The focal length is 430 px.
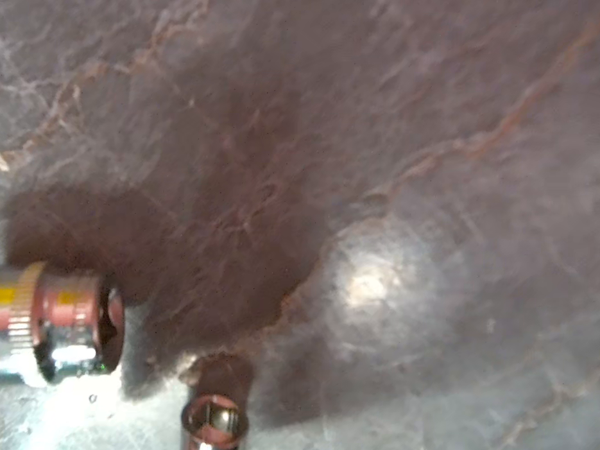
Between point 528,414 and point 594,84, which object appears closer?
point 594,84

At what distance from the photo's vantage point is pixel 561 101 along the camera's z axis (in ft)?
0.31

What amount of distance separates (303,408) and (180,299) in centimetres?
4.0

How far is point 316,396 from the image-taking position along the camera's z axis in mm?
107

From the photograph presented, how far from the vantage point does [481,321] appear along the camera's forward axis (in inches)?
4.18

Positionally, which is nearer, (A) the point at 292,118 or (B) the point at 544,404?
(A) the point at 292,118

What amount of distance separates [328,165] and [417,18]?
0.03m

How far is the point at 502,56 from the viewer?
91mm

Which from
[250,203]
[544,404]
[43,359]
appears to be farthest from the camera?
[544,404]

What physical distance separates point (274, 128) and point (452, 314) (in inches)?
2.10

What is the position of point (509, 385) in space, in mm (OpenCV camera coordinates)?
(43, 33, 112)

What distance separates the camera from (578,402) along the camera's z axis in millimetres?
115

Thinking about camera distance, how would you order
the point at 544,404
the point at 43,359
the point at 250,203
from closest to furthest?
the point at 43,359
the point at 250,203
the point at 544,404

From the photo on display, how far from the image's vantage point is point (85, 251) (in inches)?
3.49

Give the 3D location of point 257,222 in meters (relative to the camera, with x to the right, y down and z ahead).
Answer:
(-0.010, 0.000, 0.092)

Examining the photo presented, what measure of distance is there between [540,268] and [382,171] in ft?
0.12

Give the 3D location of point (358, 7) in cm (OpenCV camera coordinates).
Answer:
(0.9, -3.6, 8.4)

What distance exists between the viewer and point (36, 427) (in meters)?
0.10

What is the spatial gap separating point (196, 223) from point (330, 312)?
35mm

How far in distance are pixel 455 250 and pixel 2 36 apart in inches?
3.90

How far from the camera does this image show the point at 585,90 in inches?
3.73

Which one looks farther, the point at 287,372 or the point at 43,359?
the point at 287,372

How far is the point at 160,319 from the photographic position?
9.6cm
